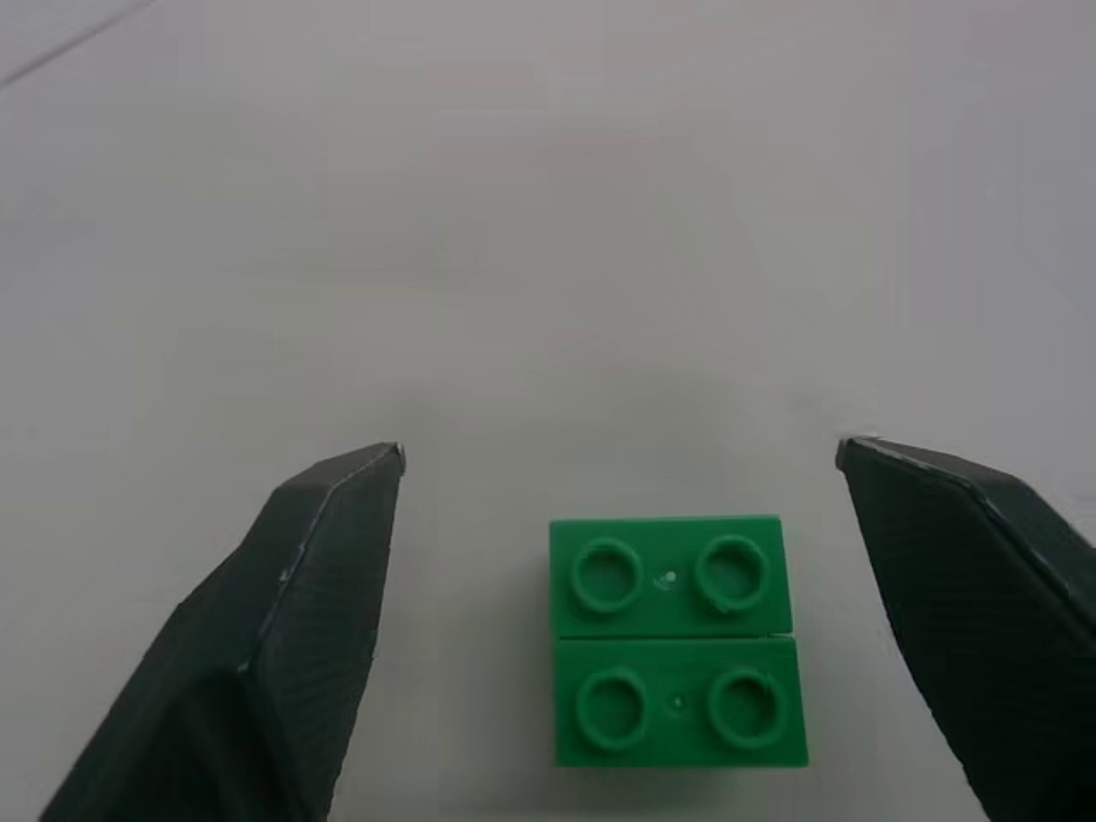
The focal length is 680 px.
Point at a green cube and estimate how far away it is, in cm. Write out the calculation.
Position in the image: (697, 702)
Opposite edges: (557, 702), (800, 702)
Size in the image = 800 - 557 = 243 px
Physical size ≈ 3.2 cm
Depth = focal length * physical size / size in the image = 680 * 3.2 / 243 = 9.0 cm
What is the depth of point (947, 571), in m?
0.07
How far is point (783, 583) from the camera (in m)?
0.10
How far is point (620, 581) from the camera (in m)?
0.10
